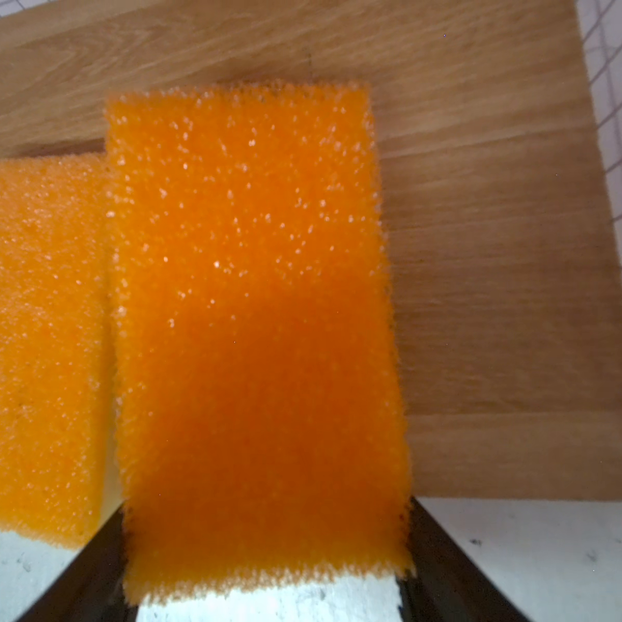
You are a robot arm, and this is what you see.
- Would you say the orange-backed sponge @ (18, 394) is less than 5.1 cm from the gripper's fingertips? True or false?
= False.
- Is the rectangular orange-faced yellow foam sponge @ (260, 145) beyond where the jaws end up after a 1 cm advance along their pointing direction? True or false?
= True.
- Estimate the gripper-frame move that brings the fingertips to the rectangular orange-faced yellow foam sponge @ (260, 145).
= Right by 0.1 cm / up by 8.3 cm / forward by 2.2 cm.
